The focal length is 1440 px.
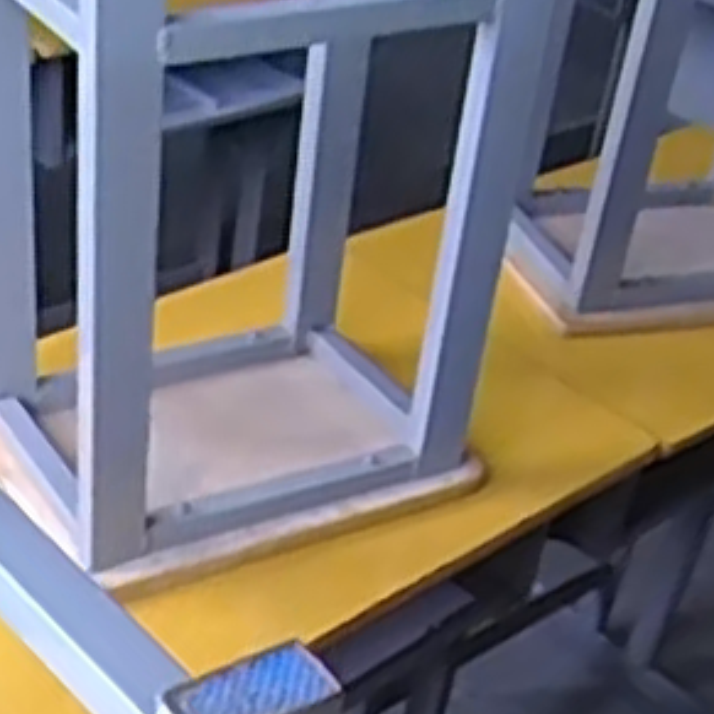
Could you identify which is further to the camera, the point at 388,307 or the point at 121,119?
the point at 388,307

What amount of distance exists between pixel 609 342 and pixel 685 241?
0.153 m

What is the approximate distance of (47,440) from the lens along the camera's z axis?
39.21 inches

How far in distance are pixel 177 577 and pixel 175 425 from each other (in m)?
0.170

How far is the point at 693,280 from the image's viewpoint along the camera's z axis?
135.1 centimetres

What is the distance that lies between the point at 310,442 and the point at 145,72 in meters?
0.394

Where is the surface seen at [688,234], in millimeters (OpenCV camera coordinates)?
(310, -113, 1385)

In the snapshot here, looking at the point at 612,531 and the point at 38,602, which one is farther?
the point at 612,531

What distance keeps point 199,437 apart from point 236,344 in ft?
0.324

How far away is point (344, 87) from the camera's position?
42.59 inches

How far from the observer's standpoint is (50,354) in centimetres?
105.9

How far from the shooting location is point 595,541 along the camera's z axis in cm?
132.3

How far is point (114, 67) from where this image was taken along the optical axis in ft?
2.457

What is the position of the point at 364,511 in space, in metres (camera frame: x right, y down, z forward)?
(0.005, 0.110, 1.012)

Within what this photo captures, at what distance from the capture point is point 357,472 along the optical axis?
1012mm

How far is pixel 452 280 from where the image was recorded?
988 mm

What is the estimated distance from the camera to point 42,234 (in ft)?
3.274

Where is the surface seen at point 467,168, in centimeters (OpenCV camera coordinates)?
(7.1, -12.1, 95.6)

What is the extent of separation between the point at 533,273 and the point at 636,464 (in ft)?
0.820

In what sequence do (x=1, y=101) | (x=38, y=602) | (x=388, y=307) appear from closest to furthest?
(x=38, y=602)
(x=1, y=101)
(x=388, y=307)

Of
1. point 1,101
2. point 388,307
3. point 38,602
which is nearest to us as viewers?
point 38,602

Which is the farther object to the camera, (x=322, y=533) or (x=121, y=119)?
(x=322, y=533)

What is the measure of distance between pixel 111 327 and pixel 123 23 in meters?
0.179
